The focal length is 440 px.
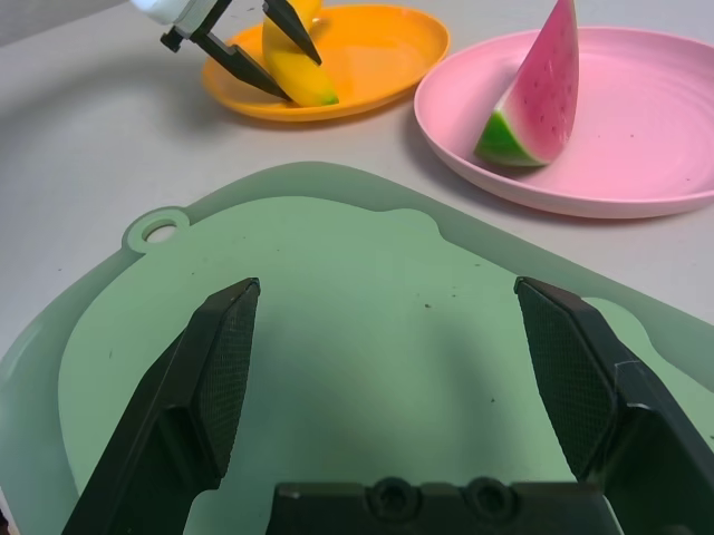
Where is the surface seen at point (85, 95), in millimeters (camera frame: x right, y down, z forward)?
(-244, -158, 399)

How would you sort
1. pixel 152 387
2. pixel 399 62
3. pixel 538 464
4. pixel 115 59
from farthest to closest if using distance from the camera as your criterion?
pixel 115 59 > pixel 399 62 > pixel 538 464 > pixel 152 387

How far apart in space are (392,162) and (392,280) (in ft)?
0.315

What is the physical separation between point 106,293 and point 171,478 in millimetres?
169

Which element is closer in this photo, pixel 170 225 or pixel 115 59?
pixel 170 225

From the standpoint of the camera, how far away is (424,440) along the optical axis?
15.3cm

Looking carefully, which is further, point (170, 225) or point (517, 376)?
point (170, 225)

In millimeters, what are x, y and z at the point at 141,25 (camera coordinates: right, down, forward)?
(-259, -300, 537)

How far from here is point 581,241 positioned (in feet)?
0.671

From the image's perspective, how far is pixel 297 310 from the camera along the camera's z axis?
0.201 metres

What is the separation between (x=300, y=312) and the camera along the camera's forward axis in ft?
0.657

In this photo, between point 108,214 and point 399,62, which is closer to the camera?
point 108,214

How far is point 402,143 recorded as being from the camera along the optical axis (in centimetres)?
28.2

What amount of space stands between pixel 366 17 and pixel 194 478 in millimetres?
411

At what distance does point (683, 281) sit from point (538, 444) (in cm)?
9.8

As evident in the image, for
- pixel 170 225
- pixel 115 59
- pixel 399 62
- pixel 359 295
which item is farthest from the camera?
pixel 115 59

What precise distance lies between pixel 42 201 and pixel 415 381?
0.890ft

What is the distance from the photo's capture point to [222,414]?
9.2 centimetres

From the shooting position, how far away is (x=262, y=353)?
0.616ft

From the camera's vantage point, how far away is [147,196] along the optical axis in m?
0.277

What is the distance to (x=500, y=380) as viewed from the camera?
16.4 centimetres

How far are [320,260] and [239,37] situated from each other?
0.280m

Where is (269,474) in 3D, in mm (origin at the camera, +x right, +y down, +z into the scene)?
(-28, 72, 153)
